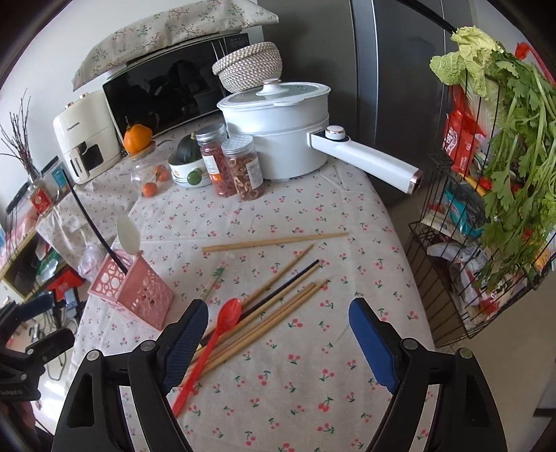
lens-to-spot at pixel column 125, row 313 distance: 22 cm
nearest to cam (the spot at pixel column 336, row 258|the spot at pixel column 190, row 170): The spot at pixel column 336, row 258
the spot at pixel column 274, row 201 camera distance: 40 cm
